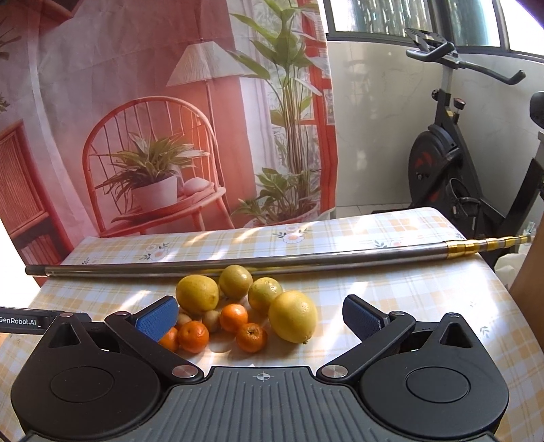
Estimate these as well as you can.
**From this vantage point, how far off is the spot at pixel (115, 82)?
[A] 0.23 m
[B] 0.11 m
[C] 0.05 m
[D] 0.50 m**
D

**the depth at the long steel pole at (244, 262)?
[A] 0.26 m
[B] 0.18 m
[C] 0.39 m**
C

**Which one's further back, the spot at pixel (310, 99) or the spot at pixel (106, 347)?
[A] the spot at pixel (106, 347)
[B] the spot at pixel (310, 99)**
B

**I want the one farther from the camera, the exercise bike at (452, 163) or the spot at pixel (124, 181).
[A] the spot at pixel (124, 181)
[B] the exercise bike at (452, 163)**
B

**Estimate the camera's range to the spot at pixel (172, 176).
[A] 0.32 m
[B] 0.71 m
[C] 3.45 m
[D] 1.57 m**
B

**Measure the long steel pole at (244, 262) to the exercise bike at (452, 163), straight line.
[A] 0.97 m
[B] 0.55 m**
A

**Straight-line distance, the spot at pixel (106, 347) to the spot at pixel (310, 99)?
[A] 0.59 m
[B] 2.50 m
[C] 0.96 m
[D] 1.55 m**
C

**In three-dimensional space, how far apart are the spot at pixel (115, 82) and the spot at pixel (172, 176)?
[A] 0.34 m
[B] 0.73 m**
A

